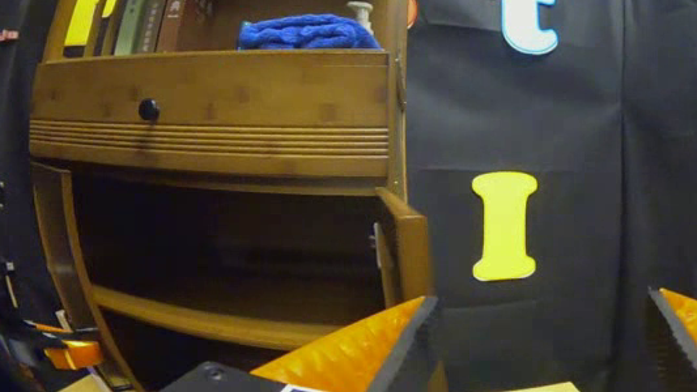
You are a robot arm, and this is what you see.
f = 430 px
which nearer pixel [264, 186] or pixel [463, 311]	pixel [264, 186]
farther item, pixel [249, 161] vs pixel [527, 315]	pixel [527, 315]
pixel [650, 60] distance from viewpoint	0.870m
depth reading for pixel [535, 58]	0.992m
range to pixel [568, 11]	0.988m
